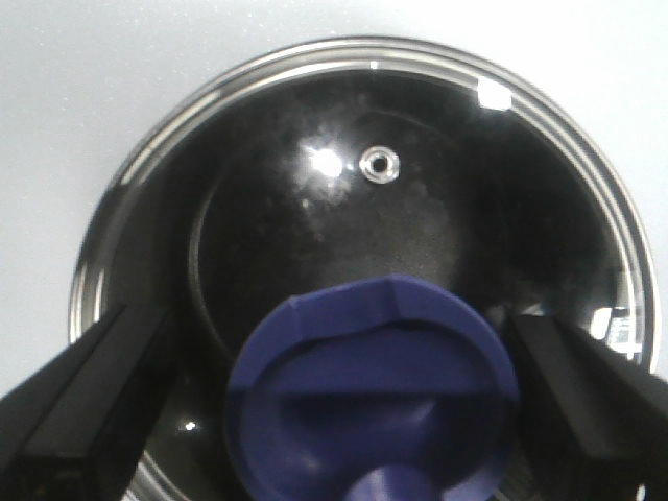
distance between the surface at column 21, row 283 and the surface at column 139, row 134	9 centimeters.
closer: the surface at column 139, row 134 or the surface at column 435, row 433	The surface at column 435, row 433.
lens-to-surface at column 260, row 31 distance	22 centimeters.
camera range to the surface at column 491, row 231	22 centimeters.
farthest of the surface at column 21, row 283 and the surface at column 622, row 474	The surface at column 21, row 283.
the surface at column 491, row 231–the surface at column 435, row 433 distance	13 centimeters.
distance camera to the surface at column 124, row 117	23 centimeters.
